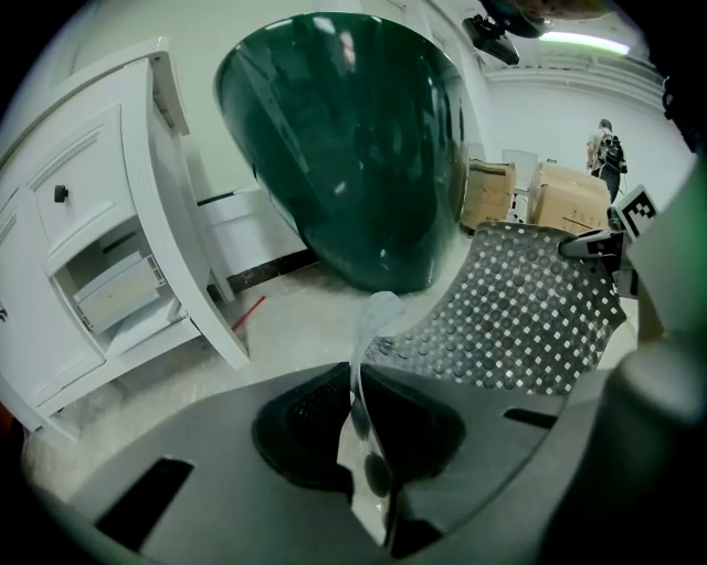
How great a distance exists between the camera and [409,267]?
508 millimetres

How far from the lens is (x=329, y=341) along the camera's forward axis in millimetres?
458

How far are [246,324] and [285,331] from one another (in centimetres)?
17.1

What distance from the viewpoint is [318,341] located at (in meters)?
0.462

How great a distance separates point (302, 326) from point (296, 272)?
39.7 centimetres

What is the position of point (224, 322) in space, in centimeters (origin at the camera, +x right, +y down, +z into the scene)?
(-32.2, 10.2, 35.5)

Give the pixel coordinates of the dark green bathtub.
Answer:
(354, 145)

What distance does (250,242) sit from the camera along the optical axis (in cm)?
68.6

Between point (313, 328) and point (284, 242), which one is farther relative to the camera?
point (284, 242)

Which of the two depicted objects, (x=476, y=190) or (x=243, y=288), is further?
(x=476, y=190)

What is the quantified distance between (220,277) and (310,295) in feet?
1.393

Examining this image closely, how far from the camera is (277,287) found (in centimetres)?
73.4

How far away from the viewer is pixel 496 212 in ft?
2.882

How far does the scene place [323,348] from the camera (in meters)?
0.439

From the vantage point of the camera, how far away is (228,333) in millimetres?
343

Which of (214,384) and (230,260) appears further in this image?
(230,260)

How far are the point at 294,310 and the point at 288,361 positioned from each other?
0.214m

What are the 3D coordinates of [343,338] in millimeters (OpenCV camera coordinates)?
(-30, 160, 464)
